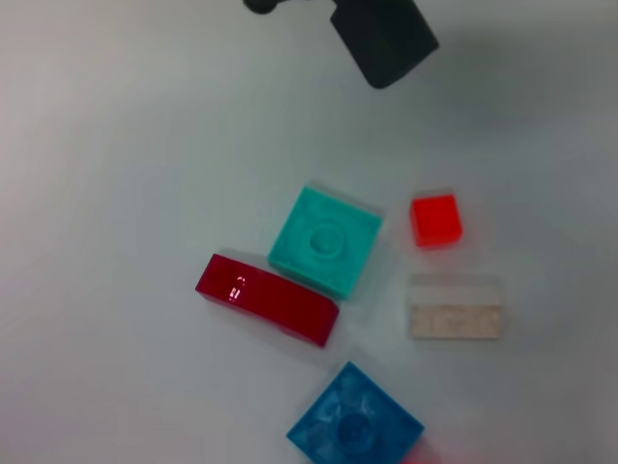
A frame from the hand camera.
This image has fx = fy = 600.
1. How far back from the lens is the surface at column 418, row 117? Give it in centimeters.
Estimated at 24.2 centimeters.
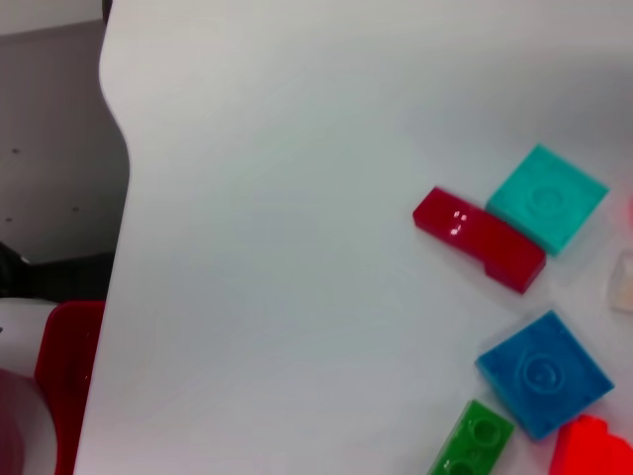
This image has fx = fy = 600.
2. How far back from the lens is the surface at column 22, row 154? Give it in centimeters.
Estimated at 71.1 centimeters.
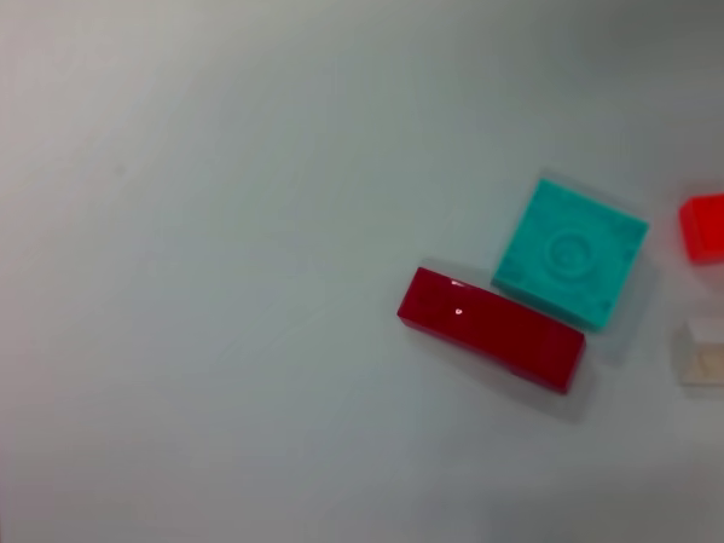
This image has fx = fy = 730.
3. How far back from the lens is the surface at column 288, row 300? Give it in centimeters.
Estimated at 20.8 centimeters.
